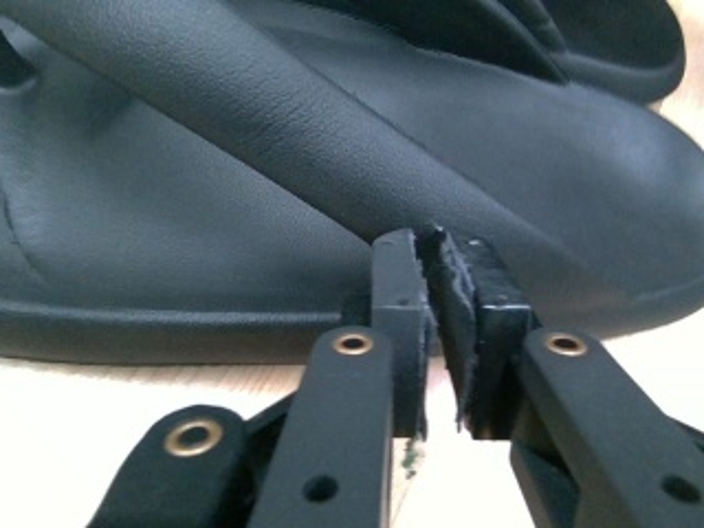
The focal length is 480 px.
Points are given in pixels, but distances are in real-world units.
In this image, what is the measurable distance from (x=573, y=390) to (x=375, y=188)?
0.049 meters

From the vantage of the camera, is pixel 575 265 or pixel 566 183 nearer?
pixel 575 265

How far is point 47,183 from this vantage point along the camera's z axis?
0.119 meters

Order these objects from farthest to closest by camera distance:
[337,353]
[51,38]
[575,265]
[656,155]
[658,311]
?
1. [656,155]
2. [658,311]
3. [575,265]
4. [51,38]
5. [337,353]

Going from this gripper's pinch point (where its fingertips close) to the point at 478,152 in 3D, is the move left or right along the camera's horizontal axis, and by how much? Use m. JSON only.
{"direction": "right", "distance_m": 0.029}

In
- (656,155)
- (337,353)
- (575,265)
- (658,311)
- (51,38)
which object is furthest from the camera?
(656,155)

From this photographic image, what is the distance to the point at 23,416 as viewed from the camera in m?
0.112

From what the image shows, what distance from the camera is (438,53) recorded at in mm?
188

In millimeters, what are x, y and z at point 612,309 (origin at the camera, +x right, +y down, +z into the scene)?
(76, 13, 135)

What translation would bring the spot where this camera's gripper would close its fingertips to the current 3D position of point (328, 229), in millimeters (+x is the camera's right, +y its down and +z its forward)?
(-22, -10, 9)

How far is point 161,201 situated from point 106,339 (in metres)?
0.036

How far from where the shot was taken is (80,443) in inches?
4.44

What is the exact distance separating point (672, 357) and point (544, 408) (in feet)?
0.426

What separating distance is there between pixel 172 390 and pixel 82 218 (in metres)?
0.047

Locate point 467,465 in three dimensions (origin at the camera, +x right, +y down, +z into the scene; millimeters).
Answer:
(32, 56, 130)

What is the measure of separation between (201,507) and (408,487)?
0.287ft

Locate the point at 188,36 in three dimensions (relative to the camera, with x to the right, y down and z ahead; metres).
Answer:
(-0.031, -0.043, 0.091)

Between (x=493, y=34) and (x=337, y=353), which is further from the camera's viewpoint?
(x=493, y=34)

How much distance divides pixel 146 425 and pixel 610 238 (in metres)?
0.156

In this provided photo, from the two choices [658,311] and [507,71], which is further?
[507,71]

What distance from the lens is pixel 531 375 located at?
69 millimetres

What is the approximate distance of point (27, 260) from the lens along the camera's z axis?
0.365 ft

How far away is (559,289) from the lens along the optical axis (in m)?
0.114

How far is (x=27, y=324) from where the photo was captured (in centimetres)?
10.8

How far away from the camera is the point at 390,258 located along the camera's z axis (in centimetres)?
8.7

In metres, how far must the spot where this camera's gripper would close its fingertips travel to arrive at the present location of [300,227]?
0.036

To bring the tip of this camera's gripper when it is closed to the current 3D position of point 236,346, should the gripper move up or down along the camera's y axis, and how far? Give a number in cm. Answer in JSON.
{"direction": "down", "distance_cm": 1.8}
